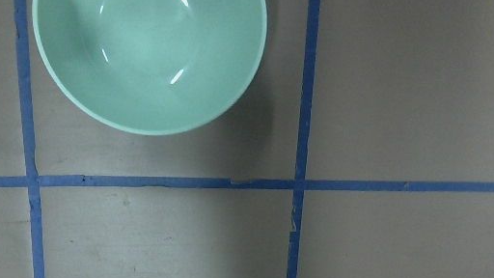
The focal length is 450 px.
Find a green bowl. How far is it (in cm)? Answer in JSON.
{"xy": [151, 30], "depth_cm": 36.8}
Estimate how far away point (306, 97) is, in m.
0.40
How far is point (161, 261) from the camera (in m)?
0.43
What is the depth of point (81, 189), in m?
0.41
